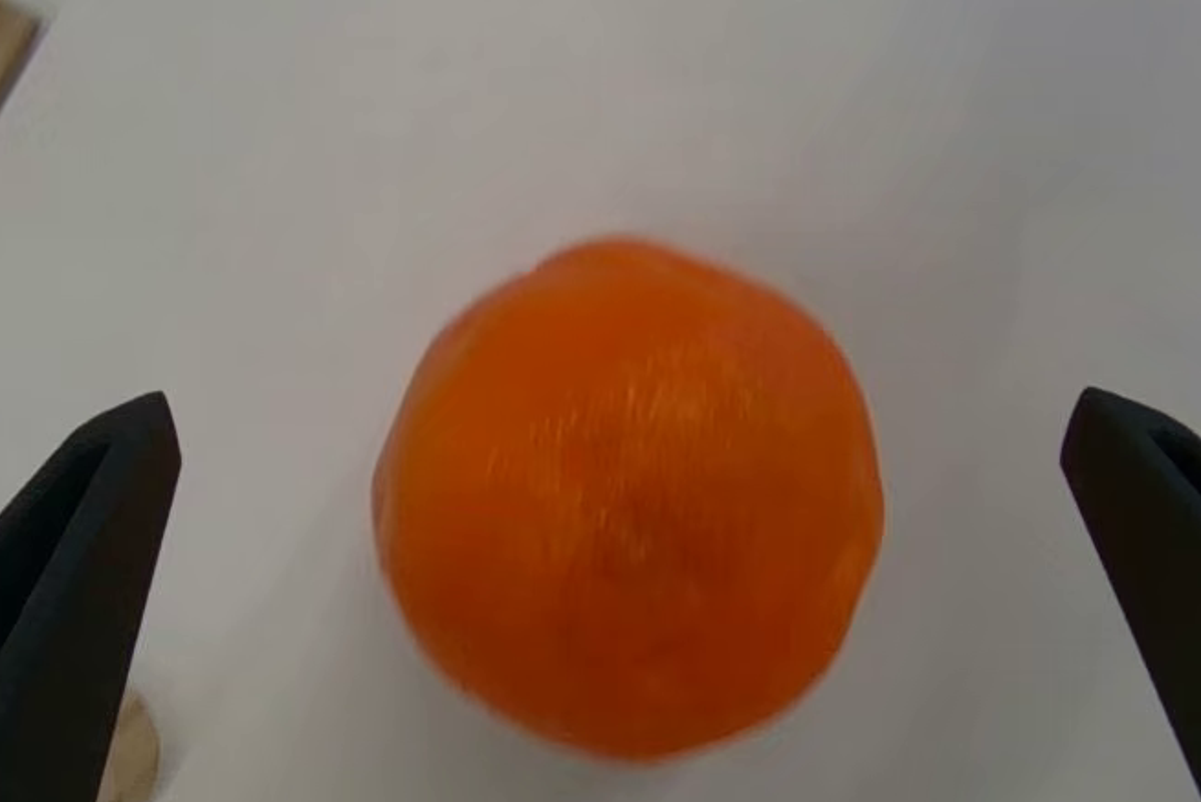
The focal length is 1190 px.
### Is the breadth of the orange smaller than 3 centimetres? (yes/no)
no

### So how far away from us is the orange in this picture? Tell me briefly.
About 14.1 centimetres from the camera.

